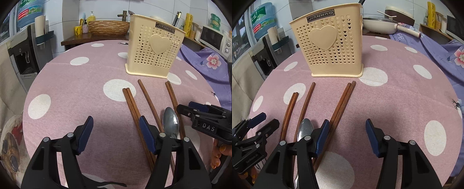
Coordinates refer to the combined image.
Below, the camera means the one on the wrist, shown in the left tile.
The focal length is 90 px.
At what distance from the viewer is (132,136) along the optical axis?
0.12m

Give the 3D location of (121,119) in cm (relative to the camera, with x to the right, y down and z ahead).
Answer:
(1.0, 4.1, 14.3)

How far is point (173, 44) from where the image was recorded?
161 millimetres

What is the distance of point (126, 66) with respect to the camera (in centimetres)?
25.5

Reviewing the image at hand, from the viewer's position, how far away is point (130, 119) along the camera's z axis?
0.14 metres

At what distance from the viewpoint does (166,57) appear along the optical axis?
0.637ft

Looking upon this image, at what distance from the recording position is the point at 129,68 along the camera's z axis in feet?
0.75

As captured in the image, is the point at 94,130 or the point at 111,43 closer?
the point at 94,130

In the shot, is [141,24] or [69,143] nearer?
[69,143]

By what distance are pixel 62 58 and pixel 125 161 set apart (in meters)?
0.39

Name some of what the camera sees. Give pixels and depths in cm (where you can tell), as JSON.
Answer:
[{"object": "metal spoon", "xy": [171, 121], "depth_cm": 12.4}, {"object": "water dispenser", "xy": [25, 58]}, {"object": "pink polka-dot tablecloth", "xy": [80, 92], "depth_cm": 17.6}, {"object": "utensil holder", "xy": [155, 47], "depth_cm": 17.5}, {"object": "single chopstick", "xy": [147, 101], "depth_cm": 17.0}]

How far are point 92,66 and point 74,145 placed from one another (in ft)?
0.76

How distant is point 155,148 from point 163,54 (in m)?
0.21

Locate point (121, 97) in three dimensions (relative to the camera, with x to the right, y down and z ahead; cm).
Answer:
(1.1, 0.7, 17.5)

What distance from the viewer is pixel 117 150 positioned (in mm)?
106

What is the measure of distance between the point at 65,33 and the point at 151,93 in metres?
0.87

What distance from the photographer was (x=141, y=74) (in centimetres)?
23.4

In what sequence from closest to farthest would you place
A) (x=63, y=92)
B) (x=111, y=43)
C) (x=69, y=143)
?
(x=69, y=143), (x=63, y=92), (x=111, y=43)
